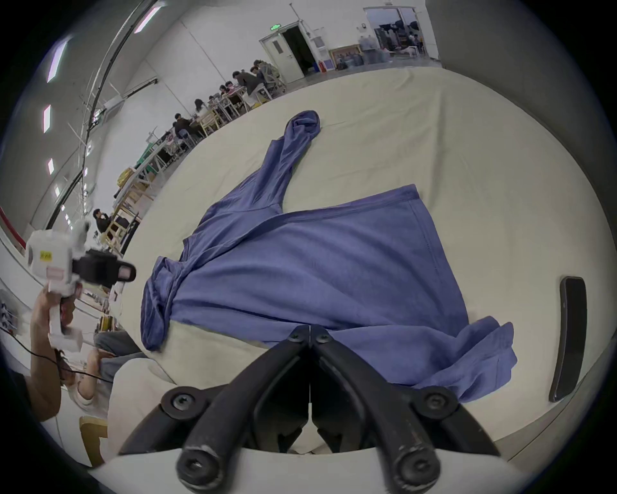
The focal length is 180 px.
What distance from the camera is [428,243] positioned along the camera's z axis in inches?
6.75

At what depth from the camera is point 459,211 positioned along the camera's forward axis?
0.565 feet

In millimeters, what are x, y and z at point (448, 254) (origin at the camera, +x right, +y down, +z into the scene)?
(150, 8, 158)

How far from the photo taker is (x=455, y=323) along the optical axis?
0.413 ft

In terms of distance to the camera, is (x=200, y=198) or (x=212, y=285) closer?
(x=212, y=285)

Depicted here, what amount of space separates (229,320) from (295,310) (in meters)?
0.100

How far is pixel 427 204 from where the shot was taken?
194mm

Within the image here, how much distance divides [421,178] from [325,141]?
23.3 centimetres

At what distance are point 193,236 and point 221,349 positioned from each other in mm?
260

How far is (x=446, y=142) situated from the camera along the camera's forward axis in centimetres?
23.0

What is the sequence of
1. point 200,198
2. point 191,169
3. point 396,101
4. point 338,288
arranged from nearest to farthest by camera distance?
point 338,288 → point 396,101 → point 200,198 → point 191,169

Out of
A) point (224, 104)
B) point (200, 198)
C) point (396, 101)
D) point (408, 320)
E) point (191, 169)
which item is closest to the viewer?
point (408, 320)

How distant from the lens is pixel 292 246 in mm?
240

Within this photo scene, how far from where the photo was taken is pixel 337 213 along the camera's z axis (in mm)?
239

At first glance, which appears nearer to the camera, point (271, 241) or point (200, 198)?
point (271, 241)

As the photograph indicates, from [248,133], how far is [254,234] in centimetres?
61.6

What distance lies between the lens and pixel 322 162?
12.47 inches

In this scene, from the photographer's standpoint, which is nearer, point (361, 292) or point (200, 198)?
point (361, 292)

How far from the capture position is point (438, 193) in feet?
0.640

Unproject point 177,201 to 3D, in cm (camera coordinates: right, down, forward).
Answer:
(-52.8, -18.2, 59.8)

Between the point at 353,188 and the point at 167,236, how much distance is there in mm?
559

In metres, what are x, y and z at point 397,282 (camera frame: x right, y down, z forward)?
(0.090, 0.035, 0.167)

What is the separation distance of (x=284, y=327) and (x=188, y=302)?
192 millimetres
